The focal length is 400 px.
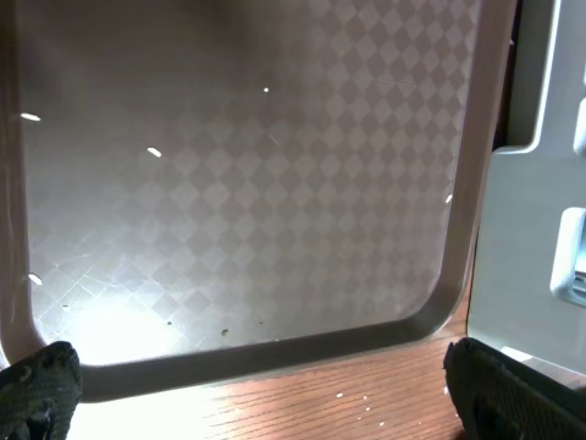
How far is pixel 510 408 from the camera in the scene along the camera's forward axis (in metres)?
0.074

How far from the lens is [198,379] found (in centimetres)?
22.1

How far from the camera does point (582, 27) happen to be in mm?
267

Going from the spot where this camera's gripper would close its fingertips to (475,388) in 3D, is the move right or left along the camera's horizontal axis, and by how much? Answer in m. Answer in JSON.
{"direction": "right", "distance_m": 0.046}

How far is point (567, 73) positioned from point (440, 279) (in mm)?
161

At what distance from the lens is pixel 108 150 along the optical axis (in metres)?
0.181

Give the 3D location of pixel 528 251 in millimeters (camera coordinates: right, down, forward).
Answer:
(169, 22, 299)

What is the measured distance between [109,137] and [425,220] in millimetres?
216

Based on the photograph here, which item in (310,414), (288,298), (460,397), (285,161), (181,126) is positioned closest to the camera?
(460,397)

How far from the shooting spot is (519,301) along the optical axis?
0.306 metres

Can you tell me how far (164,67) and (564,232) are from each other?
10.79 inches

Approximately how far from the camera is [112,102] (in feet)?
0.585

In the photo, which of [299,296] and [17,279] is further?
[299,296]

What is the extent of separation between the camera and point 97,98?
17.5cm

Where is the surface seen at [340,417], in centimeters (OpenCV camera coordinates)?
(3.4, 14.6, 29.7)

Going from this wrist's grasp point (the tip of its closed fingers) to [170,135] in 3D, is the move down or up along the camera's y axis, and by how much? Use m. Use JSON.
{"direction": "up", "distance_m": 0.076}

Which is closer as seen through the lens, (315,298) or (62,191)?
(62,191)

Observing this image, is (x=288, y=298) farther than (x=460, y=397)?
Yes

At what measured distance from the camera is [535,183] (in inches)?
11.54

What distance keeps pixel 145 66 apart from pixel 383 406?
0.962ft

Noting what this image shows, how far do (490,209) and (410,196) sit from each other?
0.084 meters

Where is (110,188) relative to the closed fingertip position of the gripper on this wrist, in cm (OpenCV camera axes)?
(-8.0, -4.9, 9.1)

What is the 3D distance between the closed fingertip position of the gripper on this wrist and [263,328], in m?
0.154

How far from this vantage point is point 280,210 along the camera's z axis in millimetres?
233

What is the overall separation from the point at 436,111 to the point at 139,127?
19.4 centimetres

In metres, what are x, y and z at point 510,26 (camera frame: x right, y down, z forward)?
(0.151, -0.135, 0.288)

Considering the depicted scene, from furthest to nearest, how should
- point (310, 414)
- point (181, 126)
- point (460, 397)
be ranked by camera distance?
1. point (310, 414)
2. point (181, 126)
3. point (460, 397)
